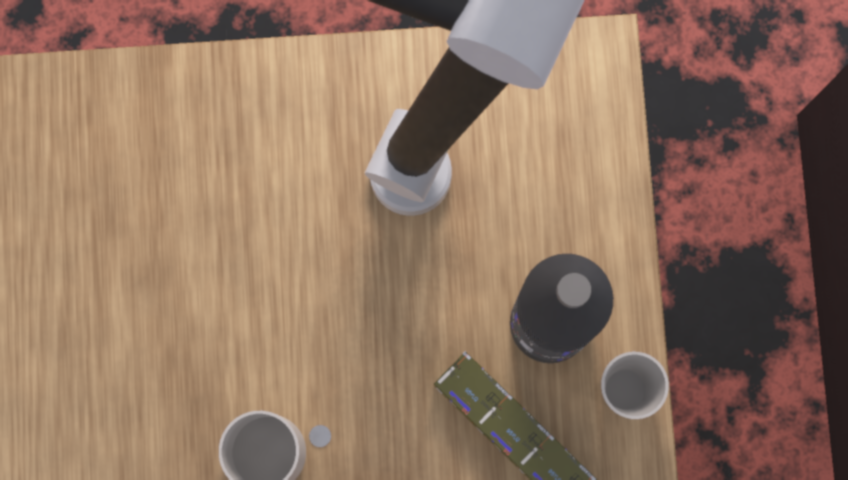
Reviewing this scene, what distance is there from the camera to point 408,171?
159.2 centimetres

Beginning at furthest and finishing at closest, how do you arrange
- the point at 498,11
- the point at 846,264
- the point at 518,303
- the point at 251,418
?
the point at 846,264, the point at 251,418, the point at 518,303, the point at 498,11

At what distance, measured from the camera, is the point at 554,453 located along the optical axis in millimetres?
1683

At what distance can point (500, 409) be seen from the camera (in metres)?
1.690

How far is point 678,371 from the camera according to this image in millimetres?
2381

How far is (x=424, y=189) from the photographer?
163.8 centimetres

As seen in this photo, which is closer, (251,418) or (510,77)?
(510,77)

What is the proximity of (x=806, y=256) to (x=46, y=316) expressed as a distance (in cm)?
118.6

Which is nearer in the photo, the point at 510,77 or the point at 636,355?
the point at 510,77

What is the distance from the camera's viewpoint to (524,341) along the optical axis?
5.391 ft

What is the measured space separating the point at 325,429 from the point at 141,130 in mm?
391

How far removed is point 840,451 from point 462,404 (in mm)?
843

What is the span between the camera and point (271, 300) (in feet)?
5.748

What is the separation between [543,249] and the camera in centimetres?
175.8

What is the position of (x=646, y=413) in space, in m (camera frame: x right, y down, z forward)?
(0.229, 0.178, 1.646)

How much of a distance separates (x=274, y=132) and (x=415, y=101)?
1.384 ft

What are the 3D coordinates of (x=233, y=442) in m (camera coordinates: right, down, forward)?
(-0.205, 0.218, 1.721)
